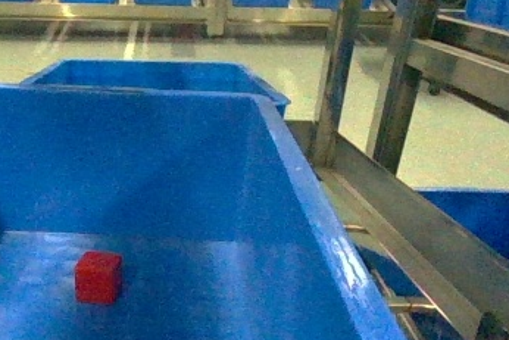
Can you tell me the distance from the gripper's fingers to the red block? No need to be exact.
44 centimetres

